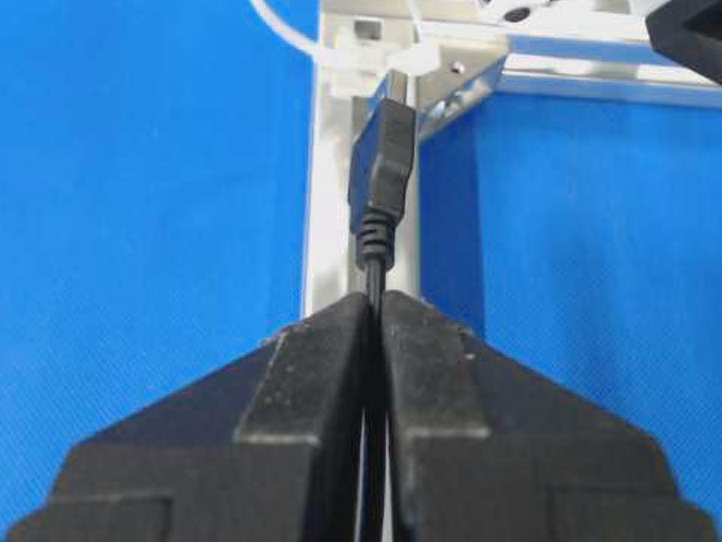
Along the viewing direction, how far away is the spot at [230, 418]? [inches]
About 4.0 inches
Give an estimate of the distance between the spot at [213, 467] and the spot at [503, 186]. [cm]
About 22.5 centimeters
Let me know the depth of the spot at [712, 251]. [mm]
About 297 millimeters
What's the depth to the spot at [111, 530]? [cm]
About 8.1 centimeters
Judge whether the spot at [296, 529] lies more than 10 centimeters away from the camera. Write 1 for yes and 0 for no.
0
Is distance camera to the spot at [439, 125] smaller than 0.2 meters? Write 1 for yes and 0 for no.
0
